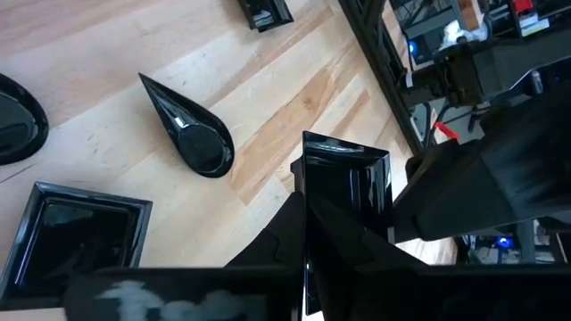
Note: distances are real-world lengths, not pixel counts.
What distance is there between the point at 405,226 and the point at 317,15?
33.3 centimetres

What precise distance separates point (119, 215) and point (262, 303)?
17.8 cm

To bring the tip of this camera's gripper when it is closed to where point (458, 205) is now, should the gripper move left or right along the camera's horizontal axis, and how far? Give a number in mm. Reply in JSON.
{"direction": "right", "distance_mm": 58}

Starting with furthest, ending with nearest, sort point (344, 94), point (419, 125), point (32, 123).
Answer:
point (419, 125) > point (344, 94) > point (32, 123)

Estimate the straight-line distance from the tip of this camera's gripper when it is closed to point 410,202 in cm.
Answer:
5.9

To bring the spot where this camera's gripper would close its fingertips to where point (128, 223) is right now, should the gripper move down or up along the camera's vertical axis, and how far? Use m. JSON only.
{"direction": "down", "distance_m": 0.023}

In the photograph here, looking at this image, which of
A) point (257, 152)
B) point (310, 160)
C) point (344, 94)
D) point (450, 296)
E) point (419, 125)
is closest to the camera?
point (450, 296)

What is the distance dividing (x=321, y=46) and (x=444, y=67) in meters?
0.192

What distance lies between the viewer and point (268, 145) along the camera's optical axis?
0.291 meters

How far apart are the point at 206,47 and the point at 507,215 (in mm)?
245

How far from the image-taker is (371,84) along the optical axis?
459mm

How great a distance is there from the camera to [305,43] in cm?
35.8

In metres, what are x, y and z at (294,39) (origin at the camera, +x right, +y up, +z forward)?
(0.012, 0.141, 0.345)

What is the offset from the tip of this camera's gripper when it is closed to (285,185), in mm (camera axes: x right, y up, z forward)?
(-10, -8, 188)

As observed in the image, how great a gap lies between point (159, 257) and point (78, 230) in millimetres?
55

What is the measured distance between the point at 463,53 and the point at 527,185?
1.143 feet

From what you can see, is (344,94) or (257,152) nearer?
(257,152)

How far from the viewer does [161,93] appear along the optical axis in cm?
20.0

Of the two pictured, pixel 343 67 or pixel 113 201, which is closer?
pixel 113 201

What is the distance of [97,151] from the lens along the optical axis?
188 millimetres

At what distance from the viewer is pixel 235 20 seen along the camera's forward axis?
0.939 ft

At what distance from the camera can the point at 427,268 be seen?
36 millimetres

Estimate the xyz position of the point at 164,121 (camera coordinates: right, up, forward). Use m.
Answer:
(-0.084, 0.026, 0.204)

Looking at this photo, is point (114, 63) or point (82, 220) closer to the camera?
point (82, 220)

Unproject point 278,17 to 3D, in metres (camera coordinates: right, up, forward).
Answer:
(-0.006, 0.151, 0.311)

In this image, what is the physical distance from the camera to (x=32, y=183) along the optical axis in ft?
0.535

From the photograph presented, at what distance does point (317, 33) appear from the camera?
0.378 meters
